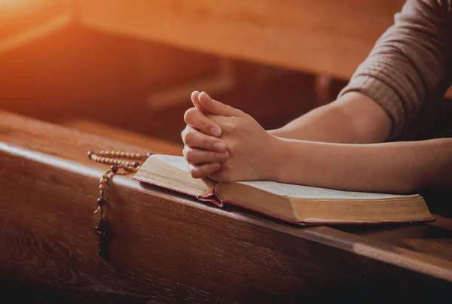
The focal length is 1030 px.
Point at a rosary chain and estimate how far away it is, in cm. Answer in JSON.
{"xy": [104, 181], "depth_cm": 113.6}
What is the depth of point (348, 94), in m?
1.272
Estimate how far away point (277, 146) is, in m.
1.070
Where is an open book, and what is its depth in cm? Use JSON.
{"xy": [287, 198], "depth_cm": 101.1}
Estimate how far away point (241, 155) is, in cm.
104.4
